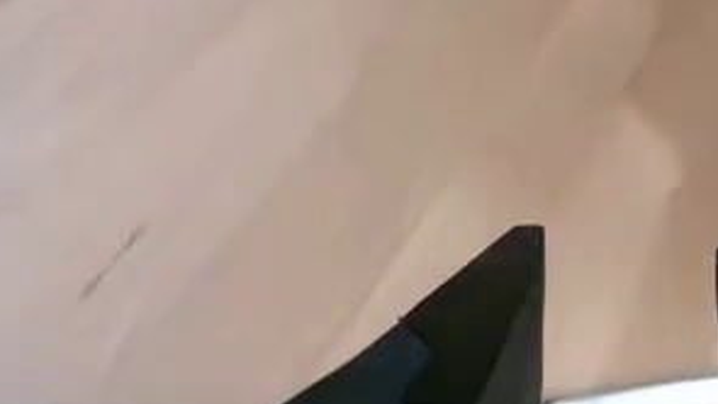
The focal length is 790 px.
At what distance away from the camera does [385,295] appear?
0.890 ft

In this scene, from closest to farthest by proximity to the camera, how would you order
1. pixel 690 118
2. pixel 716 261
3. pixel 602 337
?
1. pixel 716 261
2. pixel 602 337
3. pixel 690 118

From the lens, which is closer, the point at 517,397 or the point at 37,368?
the point at 517,397

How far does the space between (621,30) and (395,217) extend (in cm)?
17.0

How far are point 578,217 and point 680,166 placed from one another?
0.076 metres

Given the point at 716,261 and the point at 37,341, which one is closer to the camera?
the point at 716,261

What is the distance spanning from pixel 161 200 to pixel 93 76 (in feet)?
0.140

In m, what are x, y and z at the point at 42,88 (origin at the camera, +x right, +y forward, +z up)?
(-0.088, 0.247, 0.033)

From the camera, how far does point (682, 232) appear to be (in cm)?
34.1

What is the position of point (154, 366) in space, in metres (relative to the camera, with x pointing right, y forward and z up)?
(-0.053, 0.236, -0.044)

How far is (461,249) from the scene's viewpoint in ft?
0.948

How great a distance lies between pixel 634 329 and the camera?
1.020 ft

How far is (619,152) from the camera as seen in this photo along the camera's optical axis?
1.116 feet

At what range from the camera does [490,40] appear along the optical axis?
32.8 centimetres

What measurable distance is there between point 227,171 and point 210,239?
0.023 m

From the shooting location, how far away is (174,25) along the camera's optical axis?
27.0cm

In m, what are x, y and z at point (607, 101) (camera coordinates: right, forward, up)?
(0.114, 0.348, 0.046)

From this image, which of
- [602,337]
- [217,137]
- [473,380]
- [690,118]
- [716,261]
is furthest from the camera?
[690,118]

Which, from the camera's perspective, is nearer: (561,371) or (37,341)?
(37,341)

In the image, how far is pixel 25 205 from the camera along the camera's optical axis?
0.774 ft

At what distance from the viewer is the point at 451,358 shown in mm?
69

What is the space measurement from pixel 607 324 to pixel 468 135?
9.4 centimetres

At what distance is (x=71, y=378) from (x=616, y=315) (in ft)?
0.634
